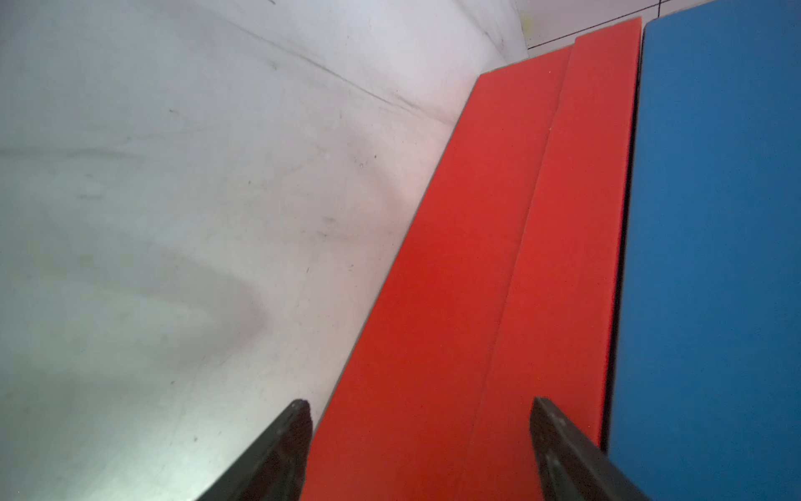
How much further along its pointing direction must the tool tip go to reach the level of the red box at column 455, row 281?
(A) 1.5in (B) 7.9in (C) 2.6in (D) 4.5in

C

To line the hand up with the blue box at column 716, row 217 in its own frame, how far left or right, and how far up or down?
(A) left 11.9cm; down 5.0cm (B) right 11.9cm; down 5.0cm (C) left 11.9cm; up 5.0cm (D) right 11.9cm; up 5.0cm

D

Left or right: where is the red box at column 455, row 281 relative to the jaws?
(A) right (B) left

A

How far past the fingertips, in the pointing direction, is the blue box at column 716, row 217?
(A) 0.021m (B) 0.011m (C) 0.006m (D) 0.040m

D

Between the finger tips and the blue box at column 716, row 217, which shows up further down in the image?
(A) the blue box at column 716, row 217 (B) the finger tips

B

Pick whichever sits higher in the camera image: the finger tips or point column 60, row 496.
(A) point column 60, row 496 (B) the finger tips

B

